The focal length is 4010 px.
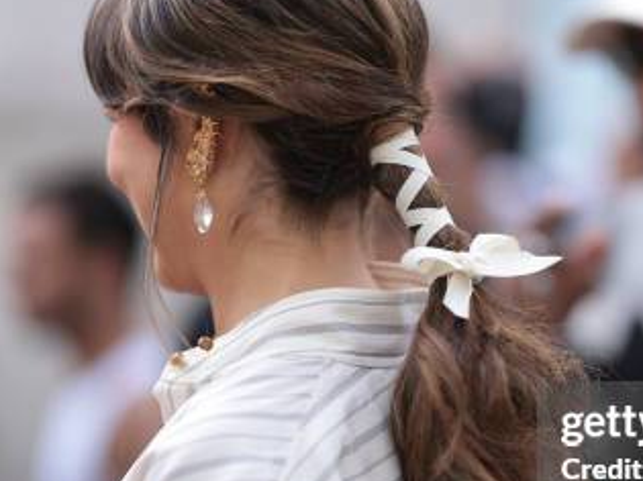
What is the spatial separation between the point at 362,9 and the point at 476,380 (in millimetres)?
364

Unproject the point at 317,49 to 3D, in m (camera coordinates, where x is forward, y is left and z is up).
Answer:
(3.61, 0.00, 0.17)

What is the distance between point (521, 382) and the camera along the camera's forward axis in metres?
3.79

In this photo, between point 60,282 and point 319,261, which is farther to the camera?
point 60,282

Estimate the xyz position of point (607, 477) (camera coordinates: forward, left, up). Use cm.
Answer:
(425, -30, -25)

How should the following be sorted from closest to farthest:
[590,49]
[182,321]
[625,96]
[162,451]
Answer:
[162,451]
[590,49]
[182,321]
[625,96]

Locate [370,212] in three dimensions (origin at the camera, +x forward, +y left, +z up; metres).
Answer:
(3.90, -0.05, 0.03)

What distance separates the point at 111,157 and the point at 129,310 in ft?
21.0

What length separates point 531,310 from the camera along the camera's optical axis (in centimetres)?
408

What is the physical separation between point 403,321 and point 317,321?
185 mm

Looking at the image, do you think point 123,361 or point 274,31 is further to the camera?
point 123,361

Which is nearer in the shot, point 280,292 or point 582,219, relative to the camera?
point 280,292

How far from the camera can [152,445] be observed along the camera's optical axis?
3.52 m

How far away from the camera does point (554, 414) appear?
13.0ft

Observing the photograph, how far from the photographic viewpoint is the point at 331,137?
3.70 meters

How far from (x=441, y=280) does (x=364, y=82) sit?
0.80ft

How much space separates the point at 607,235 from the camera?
251 inches

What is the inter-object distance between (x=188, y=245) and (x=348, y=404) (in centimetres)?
25

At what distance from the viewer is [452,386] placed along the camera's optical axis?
366 cm

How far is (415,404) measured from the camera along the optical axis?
3660 mm

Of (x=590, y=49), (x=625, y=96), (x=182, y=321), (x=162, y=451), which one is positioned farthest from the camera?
(x=625, y=96)

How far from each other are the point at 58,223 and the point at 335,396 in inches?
249

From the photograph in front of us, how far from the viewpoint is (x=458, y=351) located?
3.73 meters
